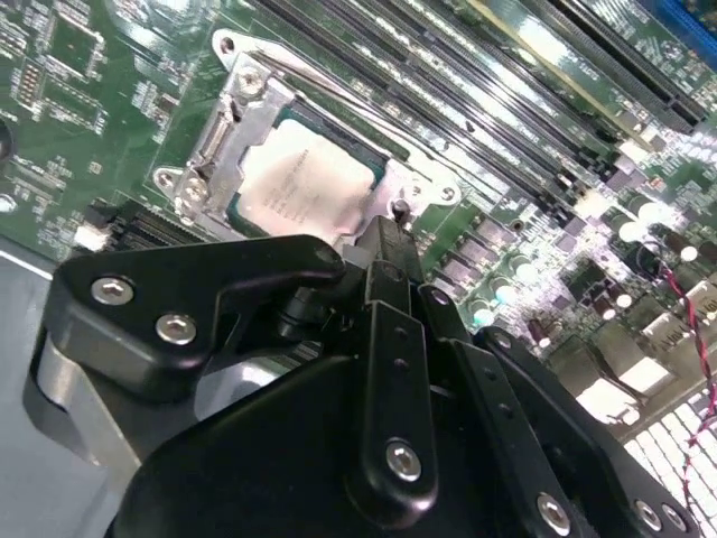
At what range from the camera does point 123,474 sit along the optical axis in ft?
0.207

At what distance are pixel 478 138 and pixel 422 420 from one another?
0.392 ft

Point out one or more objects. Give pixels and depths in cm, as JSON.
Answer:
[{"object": "motherboard", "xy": [78, 112], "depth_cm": 16.3}]

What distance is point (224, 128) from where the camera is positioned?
159 millimetres

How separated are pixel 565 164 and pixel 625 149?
0.022 m

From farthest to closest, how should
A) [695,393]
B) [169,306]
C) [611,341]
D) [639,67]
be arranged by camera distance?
[611,341], [695,393], [639,67], [169,306]

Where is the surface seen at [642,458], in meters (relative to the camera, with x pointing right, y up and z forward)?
(0.115, -0.077, 0.176)

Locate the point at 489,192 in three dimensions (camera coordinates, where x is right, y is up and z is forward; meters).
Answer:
(0.052, 0.029, 0.173)

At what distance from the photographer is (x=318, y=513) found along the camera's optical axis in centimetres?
5.8

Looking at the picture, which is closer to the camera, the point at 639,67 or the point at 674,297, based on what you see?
the point at 639,67

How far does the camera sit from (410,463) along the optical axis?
2.50 inches

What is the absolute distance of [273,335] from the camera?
0.348ft

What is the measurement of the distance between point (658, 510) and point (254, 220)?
0.147 meters

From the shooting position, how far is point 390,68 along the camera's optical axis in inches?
5.95

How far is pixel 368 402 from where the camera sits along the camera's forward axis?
0.233 ft

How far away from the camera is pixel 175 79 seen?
15.6 cm

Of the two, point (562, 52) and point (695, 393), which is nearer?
point (562, 52)
